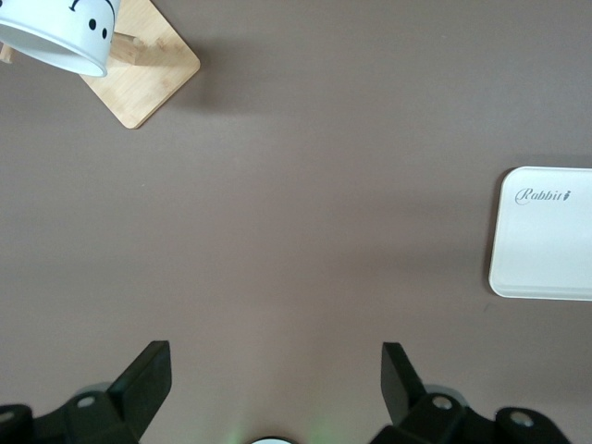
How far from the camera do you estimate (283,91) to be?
56.7 cm

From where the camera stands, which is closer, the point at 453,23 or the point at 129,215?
the point at 453,23

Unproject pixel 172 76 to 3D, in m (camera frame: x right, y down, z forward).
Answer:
(-0.199, -0.235, 0.561)

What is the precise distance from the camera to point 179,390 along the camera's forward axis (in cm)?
66.8

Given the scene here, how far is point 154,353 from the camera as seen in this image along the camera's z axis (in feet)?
0.446

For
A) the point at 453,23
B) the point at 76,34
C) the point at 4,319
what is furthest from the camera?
the point at 4,319

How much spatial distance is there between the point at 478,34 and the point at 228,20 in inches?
15.11

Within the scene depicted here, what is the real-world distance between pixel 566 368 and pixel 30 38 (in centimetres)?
90.0

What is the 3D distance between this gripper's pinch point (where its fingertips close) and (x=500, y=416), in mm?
94

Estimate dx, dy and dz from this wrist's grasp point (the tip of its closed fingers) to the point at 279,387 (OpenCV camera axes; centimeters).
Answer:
(-2.5, 23.6, 49.6)

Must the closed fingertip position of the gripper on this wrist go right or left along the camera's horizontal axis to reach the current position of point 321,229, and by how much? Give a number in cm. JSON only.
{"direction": "right", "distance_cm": 4.8}

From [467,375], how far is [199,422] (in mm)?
508

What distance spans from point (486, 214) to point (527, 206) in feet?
0.218

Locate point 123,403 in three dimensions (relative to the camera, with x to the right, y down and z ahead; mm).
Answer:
(-56, 57, 114)

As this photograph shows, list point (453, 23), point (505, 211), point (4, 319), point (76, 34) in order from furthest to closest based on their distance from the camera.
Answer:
point (4, 319) → point (505, 211) → point (453, 23) → point (76, 34)

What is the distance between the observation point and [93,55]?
0.317 metres

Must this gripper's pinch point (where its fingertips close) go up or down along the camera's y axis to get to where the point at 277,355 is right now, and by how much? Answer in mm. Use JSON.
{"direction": "down", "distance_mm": 173}

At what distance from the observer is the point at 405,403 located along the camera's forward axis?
11.7cm

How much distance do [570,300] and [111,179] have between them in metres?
0.808

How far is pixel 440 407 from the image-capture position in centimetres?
10.2

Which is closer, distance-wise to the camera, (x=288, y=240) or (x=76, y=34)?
(x=76, y=34)

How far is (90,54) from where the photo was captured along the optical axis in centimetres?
31.2

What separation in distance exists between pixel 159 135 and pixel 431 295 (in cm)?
53.2

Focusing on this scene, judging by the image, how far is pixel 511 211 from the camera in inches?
23.01

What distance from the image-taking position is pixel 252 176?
1.942 ft

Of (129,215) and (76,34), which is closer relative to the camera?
(76,34)

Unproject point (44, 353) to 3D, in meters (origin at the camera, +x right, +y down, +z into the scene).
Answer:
(-0.474, 0.238, 0.662)
